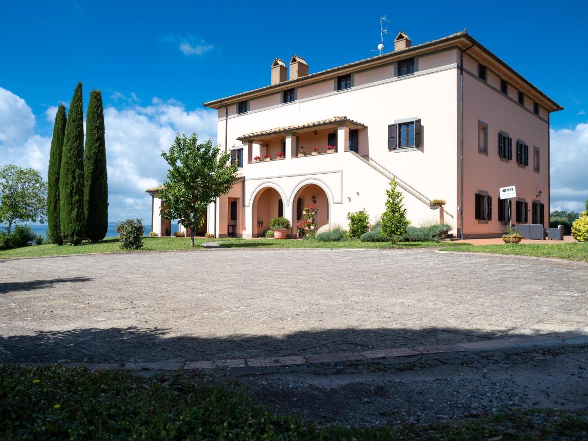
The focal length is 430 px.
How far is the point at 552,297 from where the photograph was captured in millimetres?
6966

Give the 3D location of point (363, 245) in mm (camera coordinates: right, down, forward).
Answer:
(3049, 1100, 19047)

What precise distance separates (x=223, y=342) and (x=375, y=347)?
1540mm

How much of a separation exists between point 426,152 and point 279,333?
20.2 m

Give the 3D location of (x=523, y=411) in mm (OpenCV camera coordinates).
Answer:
(1484, 1236, 2819)

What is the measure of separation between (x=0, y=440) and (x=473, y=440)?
2.52m

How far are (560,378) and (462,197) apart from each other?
1976 centimetres

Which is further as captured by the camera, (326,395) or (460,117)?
(460,117)

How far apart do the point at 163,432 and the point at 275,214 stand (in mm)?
28876

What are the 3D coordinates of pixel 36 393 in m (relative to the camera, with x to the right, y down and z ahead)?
(-1.66, 1.12, 2.71)

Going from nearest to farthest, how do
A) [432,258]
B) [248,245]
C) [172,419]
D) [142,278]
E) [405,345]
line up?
[172,419] → [405,345] → [142,278] → [432,258] → [248,245]

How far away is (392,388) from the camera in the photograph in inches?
130

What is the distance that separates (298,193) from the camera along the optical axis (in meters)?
27.0

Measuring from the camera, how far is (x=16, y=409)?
2.50 meters

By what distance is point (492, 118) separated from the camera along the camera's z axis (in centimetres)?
2525

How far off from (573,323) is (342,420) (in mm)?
3970

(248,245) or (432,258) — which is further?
(248,245)

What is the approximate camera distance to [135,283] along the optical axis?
340 inches

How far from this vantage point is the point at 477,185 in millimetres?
23604

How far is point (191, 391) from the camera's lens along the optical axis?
3042 millimetres

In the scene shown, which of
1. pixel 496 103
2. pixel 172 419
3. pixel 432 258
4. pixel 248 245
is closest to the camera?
pixel 172 419

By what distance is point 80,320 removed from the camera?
17.7 feet

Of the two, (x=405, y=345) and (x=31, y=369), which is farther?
(x=405, y=345)
